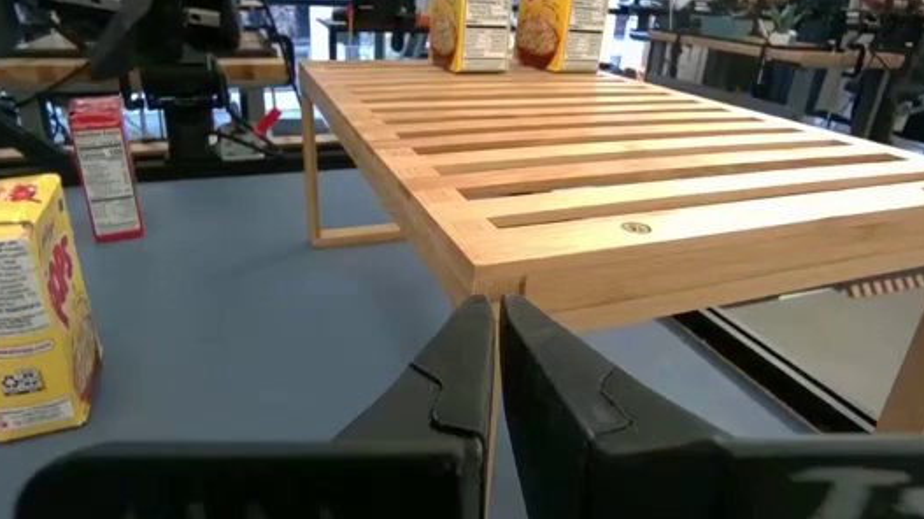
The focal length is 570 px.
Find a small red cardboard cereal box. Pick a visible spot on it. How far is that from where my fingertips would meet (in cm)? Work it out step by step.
Where the fingertips would meet: at (505, 324), depth: about 10.9 cm
Small red cardboard cereal box: at (102, 158), depth: about 51.0 cm
Forward = object depth - fingertip depth = 51.0 - 10.9 = 40.1 cm
Right of the fingertips: about -32.4 cm
Down from the fingertips: about -8.1 cm
Distance = sqrt(forward^2 + right^2 + down^2) = sqrt(40.1^2 + (-32.4)^2 + (-8.1)^2) = 52.2 cm
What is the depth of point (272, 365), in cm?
36.8
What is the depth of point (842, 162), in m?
0.239
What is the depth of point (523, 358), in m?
0.081
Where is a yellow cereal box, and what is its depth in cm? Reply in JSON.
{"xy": [2, 241], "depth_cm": 25.9}
